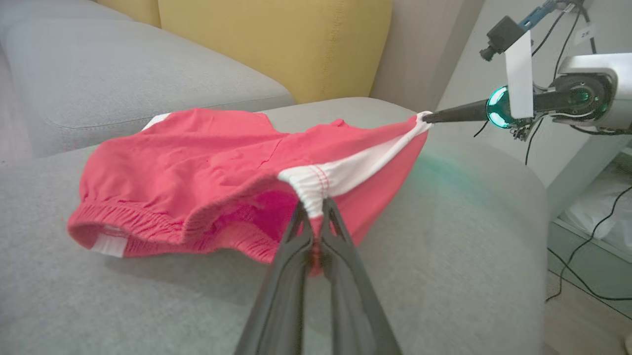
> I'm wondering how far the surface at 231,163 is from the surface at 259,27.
72.4 centimeters
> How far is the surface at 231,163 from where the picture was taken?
24.0 centimeters
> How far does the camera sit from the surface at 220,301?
15.6 centimeters
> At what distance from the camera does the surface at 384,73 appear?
86.5 centimeters
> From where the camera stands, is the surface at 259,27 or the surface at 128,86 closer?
the surface at 128,86
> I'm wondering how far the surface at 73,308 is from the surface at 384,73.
96.2 centimeters
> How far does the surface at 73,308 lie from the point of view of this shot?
13.6 centimeters
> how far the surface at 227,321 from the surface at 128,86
54.2 centimeters
